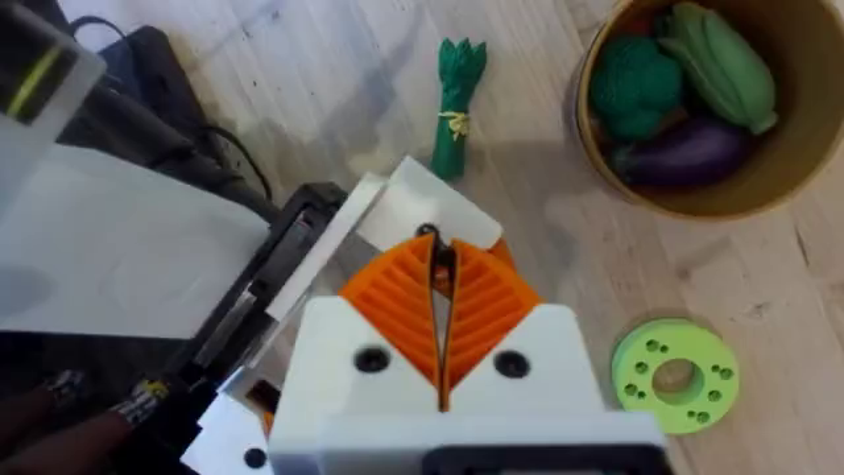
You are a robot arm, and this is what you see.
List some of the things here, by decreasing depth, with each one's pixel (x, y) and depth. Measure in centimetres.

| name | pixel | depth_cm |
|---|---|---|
| lime green ring | [714, 388] | 35.8 |
| green toy asparagus bundle | [462, 66] | 34.0 |
| purple toy eggplant | [700, 151] | 31.3 |
| green toy broccoli | [632, 87] | 29.8 |
| green toy corn | [728, 74] | 28.0 |
| round wooden bowl | [801, 41] | 27.1 |

